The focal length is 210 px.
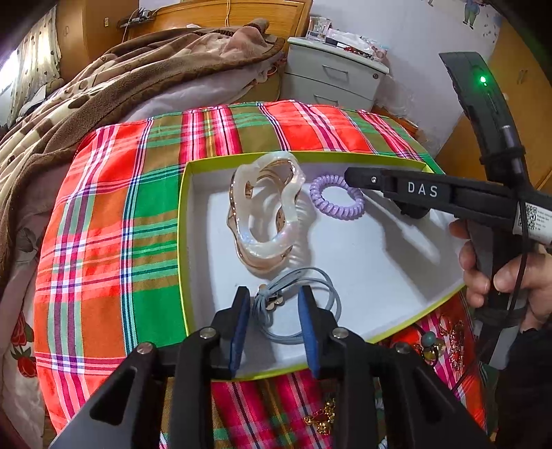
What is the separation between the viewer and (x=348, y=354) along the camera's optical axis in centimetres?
6.5

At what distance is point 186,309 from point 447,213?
27.8 cm

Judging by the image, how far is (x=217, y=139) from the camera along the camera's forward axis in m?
0.208

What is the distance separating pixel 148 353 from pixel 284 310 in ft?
0.284

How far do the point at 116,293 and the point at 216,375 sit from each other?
0.106 metres

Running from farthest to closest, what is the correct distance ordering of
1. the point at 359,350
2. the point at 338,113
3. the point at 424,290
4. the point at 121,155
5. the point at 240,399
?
the point at 338,113
the point at 121,155
the point at 424,290
the point at 240,399
the point at 359,350

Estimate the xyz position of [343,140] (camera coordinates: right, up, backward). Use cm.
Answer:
(9.3, 12.9, -24.9)

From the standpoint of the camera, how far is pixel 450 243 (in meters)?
0.186

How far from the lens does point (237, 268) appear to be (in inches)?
5.53

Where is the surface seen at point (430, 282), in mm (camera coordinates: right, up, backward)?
(146, -41, -154)

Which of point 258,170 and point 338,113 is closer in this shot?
point 258,170

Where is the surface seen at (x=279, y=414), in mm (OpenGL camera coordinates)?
(4, -109, -97)

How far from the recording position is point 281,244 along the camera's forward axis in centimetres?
11.6

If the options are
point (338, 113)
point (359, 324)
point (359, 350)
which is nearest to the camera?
point (359, 350)

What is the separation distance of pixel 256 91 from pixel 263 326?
77.1 cm

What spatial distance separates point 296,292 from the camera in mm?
137

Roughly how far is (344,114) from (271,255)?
294mm

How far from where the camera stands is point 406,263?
0.529 feet

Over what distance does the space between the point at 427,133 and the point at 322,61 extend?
85.6 centimetres

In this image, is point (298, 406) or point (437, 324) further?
point (437, 324)

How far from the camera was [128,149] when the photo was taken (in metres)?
0.187

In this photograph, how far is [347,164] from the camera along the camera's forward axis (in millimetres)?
191

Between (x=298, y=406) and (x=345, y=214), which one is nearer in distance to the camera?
(x=298, y=406)
